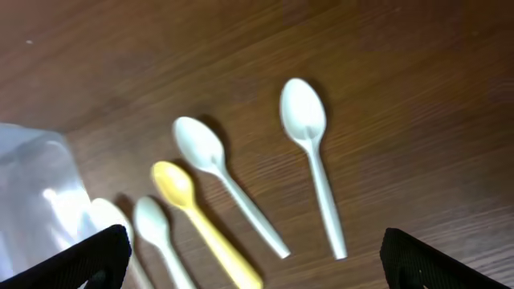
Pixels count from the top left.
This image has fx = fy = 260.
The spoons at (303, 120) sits 16.4 cm from the gripper's fingertips.
